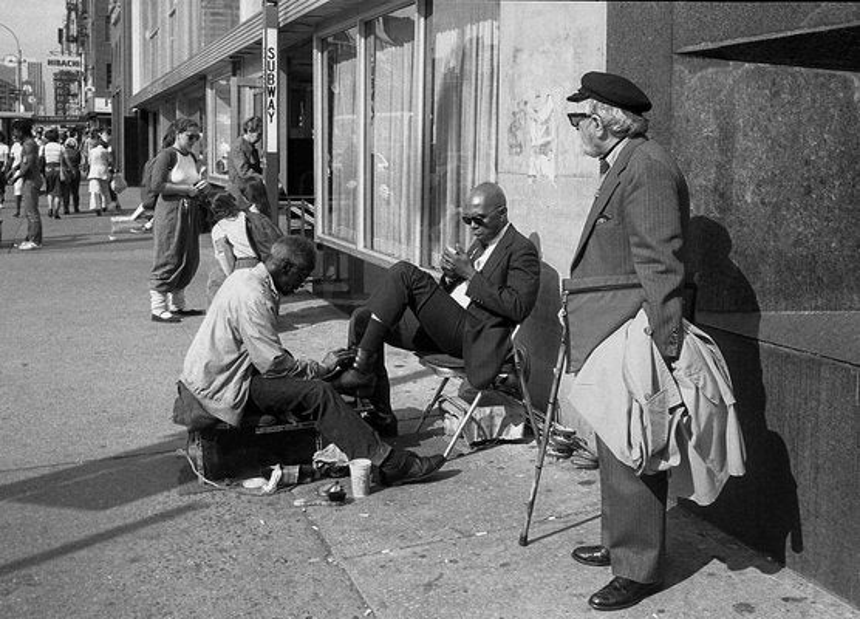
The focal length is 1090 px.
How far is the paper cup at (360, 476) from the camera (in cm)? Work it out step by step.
Edge pixels: (359, 458), (362, 498)
True size ≈ 18.1 cm
Apparent size = √((362 - 359)² + (498 - 458)²) = 40 px
Depth = focal length × true size / apparent size = 1090 × 18.1 / 40 = 493.2 cm
